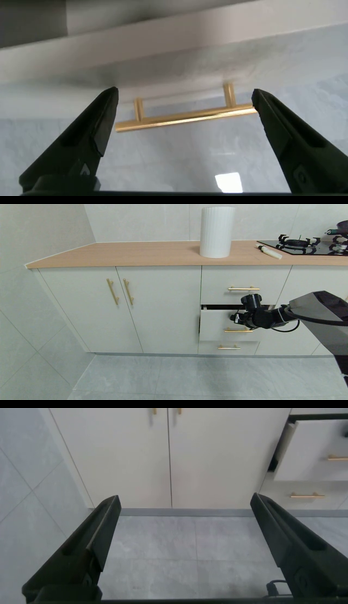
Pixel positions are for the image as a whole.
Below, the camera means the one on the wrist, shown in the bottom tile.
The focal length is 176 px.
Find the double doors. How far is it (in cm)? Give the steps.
Location: (162, 457)
Opposite edges: (72, 458), (270, 458)
Size in pixels = 270 - 72 = 198 px
True size: about 79.3 cm
Depth = focal length * true size / size in pixels = 176 * 79.3 / 198 = 70.5 cm
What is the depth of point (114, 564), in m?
0.795
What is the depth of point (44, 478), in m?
0.611
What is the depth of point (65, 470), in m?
0.720
